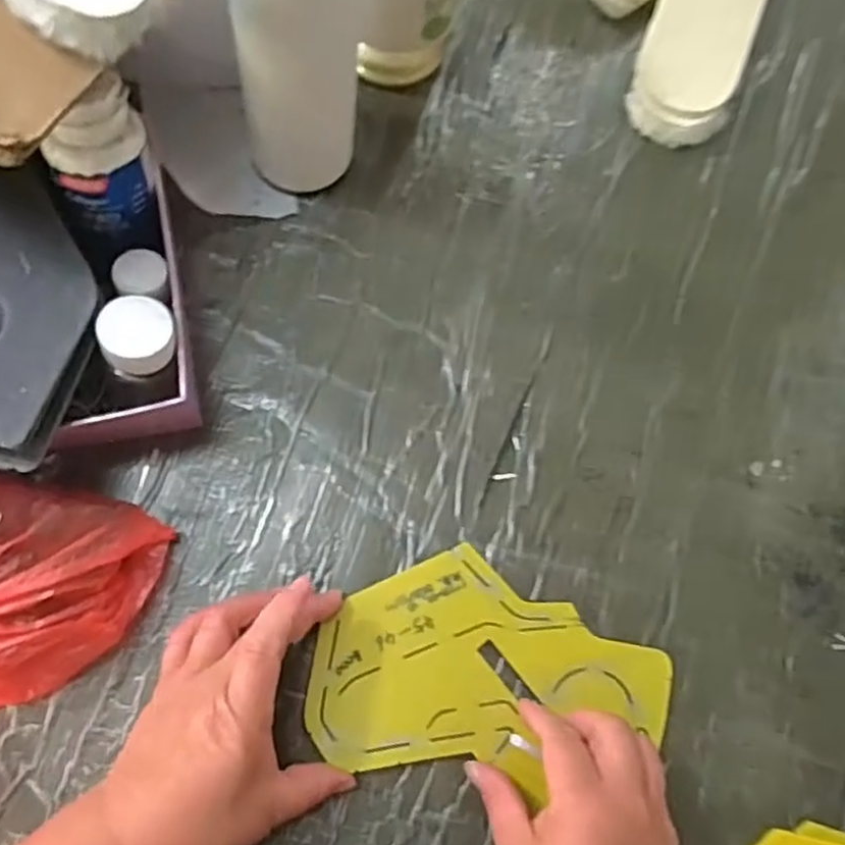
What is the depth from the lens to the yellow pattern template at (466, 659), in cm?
39.5
